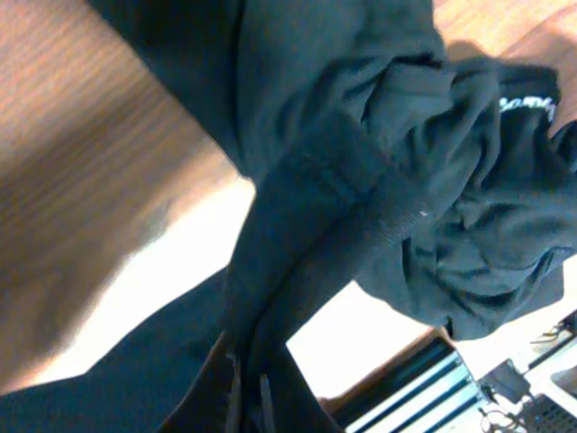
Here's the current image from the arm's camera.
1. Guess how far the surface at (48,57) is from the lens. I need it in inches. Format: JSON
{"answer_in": 7.9}
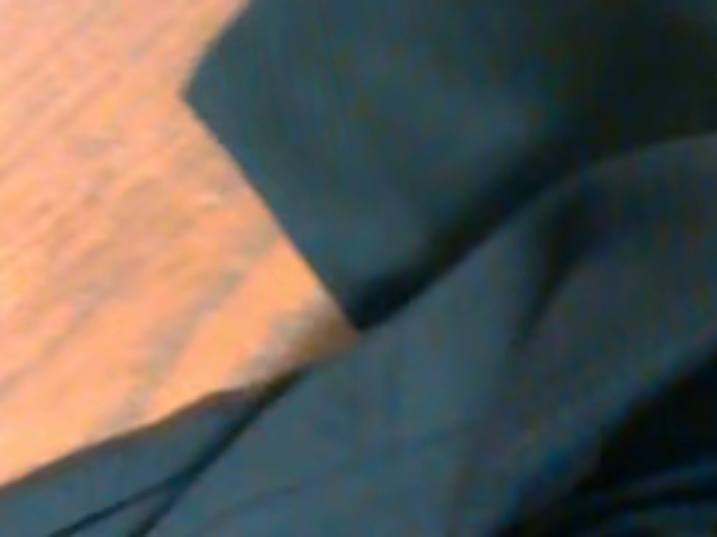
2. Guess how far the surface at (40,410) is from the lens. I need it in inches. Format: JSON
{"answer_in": 12.1}
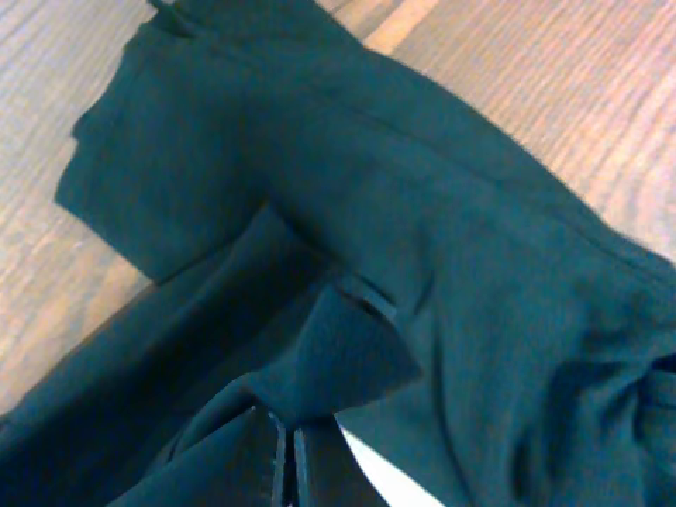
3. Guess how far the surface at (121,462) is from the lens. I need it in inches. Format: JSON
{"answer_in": 9.2}
